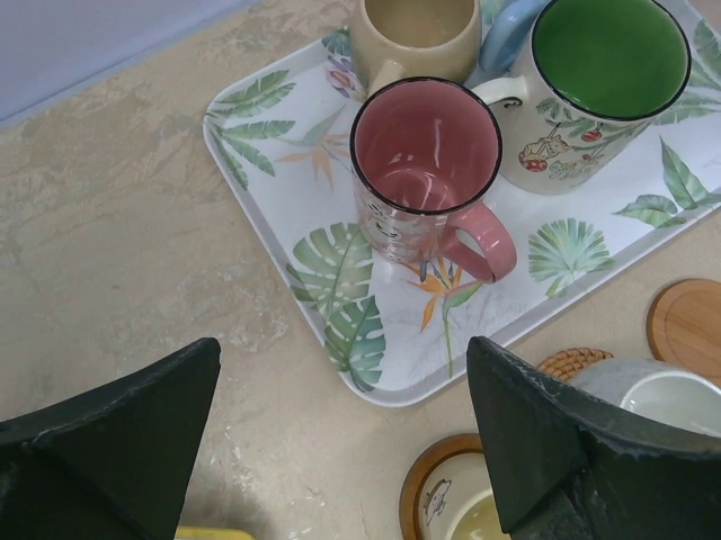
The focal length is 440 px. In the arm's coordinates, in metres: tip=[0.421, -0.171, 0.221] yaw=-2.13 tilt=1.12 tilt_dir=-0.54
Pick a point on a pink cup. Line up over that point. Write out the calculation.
Pink cup: pixel (424, 135)
Where the gripper would land: (357, 377)
Offset right in the image ≈ 0.045 m
Offset up in the image ≈ 0.149 m
Image right, in the arm's axes = (cos(yaw), sin(yaw)) = (cos(-2.13), sin(-2.13)) = (-0.531, -0.848)
Image up, in the arm's axes = (-sin(yaw), cos(yaw)) = (0.848, -0.531)
Move = offset right · image right + offset up · image up = 0.045 · (-0.531, -0.848) + 0.149 · (0.848, -0.531) = (0.102, -0.117) m
Goal = tip + move = (0.421, -0.171) + (0.102, -0.117) = (0.523, -0.288) m
Length of the move = √(0.102² + (-0.117)²) = 0.155 m
Lined up before the move (within 0.02 m)? 0.155 ≥ 0.02, so no
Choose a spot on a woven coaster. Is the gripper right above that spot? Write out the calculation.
Woven coaster: pixel (567, 362)
Where the gripper would land: (357, 377)
Offset right in the image ≈ 0.162 m
Offset up in the image ≈ 0.012 m
Image right, in the arm's axes = (cos(yaw), sin(yaw)) = (cos(-2.13), sin(-2.13)) = (-0.531, -0.848)
Image up, in the arm's axes = (-sin(yaw), cos(yaw)) = (0.848, -0.531)
Move = offset right · image right + offset up · image up = 0.162 · (-0.531, -0.848) + 0.012 · (0.848, -0.531) = (-0.076, -0.144) m
Goal = tip + move = (0.421, -0.171) + (-0.076, -0.144) = (0.345, -0.315) m
Length of the move = √((-0.076)² + (-0.144)²) = 0.163 m
Lined up (within 0.02 m)? 0.163 ≥ 0.02, so no
